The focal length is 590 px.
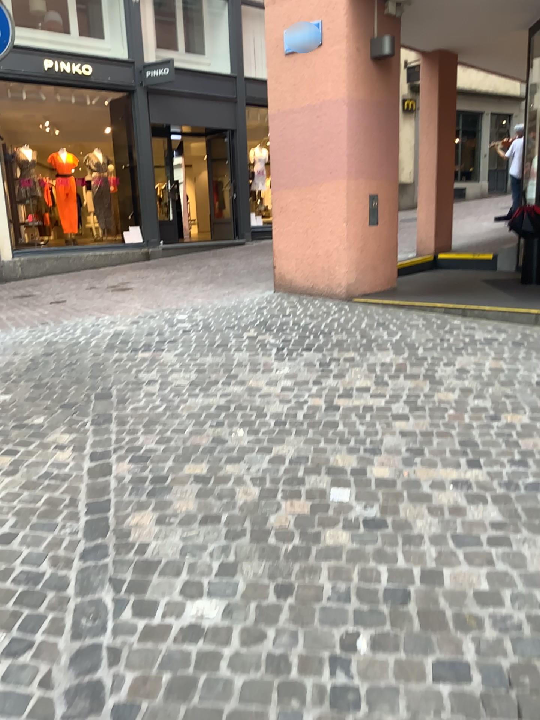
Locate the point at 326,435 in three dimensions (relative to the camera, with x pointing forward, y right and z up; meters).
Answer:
(3.12, 0.30, -0.44)

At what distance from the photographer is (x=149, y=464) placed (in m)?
2.94

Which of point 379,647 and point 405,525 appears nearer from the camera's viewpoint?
point 379,647

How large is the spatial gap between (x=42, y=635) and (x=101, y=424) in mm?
1572

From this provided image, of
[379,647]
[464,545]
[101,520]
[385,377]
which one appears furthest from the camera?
[385,377]

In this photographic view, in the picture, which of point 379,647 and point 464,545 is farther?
point 464,545

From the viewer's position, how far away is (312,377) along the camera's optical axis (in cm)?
391

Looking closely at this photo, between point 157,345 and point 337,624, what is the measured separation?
10.4ft

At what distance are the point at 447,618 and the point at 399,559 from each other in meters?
0.31

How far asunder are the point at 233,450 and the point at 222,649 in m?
1.28

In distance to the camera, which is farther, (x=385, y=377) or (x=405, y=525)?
(x=385, y=377)

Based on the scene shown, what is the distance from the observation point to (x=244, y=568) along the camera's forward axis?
2180 mm

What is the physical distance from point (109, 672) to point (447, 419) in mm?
2127

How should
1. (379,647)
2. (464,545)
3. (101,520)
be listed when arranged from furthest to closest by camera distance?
(101,520)
(464,545)
(379,647)

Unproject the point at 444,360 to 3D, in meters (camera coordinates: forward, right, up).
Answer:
(4.08, 1.20, -0.05)

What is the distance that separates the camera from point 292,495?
2.61 meters

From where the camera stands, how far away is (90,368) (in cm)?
430

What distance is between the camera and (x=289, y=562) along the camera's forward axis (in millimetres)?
2189

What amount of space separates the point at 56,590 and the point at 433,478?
5.29ft

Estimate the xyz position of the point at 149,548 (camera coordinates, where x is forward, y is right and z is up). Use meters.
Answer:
(2.33, -0.47, -0.77)

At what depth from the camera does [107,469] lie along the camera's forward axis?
290 cm

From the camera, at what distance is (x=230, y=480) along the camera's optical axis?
2752 millimetres

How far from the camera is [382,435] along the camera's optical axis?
308cm
